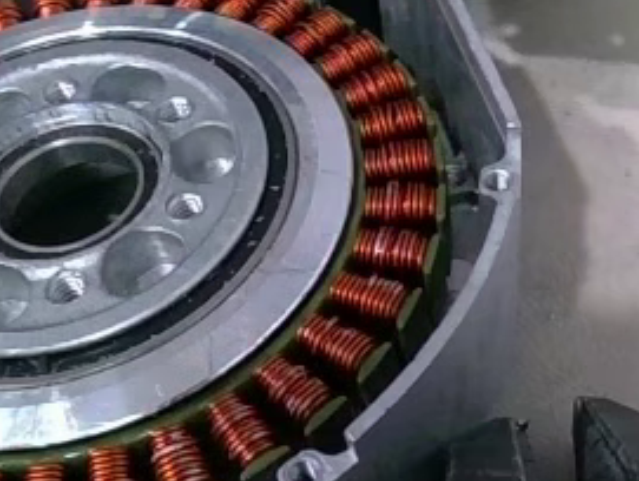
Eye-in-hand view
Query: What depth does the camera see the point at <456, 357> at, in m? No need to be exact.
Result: 0.08
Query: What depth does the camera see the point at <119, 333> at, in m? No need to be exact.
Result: 0.09
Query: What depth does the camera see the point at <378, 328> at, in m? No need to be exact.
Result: 0.09
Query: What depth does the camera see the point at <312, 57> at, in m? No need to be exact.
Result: 0.11
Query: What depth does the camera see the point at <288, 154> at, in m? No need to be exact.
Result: 0.10
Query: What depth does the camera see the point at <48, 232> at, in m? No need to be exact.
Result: 0.11
